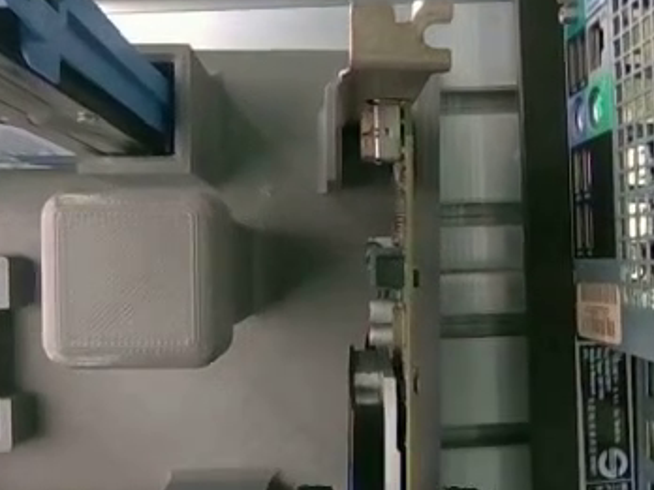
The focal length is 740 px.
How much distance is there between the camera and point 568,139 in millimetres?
246

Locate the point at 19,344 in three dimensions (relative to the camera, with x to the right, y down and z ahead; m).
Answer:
(-0.106, 0.035, 0.259)

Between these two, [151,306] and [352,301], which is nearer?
[151,306]

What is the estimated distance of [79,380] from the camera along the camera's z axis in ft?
0.850

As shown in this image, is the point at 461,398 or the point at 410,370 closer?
the point at 410,370

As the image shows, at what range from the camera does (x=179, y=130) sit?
0.222m

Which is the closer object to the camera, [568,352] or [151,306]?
[151,306]

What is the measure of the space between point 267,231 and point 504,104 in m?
0.095

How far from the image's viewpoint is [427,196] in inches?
10.09

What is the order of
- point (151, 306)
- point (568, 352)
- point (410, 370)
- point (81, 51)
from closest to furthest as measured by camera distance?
point (151, 306), point (81, 51), point (410, 370), point (568, 352)

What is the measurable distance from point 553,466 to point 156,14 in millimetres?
210

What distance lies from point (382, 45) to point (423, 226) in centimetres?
12.1

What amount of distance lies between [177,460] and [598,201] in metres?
0.165

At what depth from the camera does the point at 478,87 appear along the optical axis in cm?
26.4

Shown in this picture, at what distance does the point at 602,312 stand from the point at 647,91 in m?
0.070

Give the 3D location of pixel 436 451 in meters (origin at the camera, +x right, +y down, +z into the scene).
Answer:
(0.040, 0.074, 0.261)

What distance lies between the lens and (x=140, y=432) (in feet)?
0.848

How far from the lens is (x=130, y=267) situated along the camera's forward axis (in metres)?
0.118

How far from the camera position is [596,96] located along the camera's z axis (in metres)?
0.220

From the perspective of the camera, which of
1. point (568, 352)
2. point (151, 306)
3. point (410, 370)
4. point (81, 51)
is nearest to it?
point (151, 306)

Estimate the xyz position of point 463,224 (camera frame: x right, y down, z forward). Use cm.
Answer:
(4.9, -0.7, 26.3)

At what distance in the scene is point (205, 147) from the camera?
239 mm

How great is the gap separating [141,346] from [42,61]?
0.057 meters
